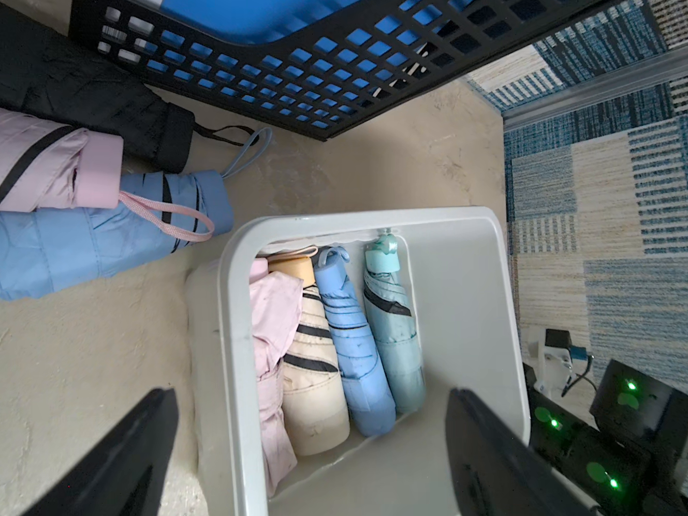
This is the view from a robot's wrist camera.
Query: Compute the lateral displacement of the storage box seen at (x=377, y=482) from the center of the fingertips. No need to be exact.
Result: Approximately 5 cm to the right.
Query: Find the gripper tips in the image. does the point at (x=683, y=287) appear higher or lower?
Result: The point at (x=683, y=287) is higher in the image.
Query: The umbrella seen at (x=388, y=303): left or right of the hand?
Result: Pretty sure it's right.
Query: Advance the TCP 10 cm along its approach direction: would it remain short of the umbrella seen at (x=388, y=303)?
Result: yes
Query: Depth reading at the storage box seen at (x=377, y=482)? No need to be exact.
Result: The depth is 28 cm.
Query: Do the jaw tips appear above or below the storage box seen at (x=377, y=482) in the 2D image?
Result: In the 2D image, the jaw tips are above the storage box seen at (x=377, y=482).
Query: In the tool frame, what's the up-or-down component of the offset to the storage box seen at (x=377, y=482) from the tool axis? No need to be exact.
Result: That's 22 cm down, gripper frame.
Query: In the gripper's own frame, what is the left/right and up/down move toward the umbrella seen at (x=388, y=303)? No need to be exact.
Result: You'd move 8 cm to the right and 16 cm down.
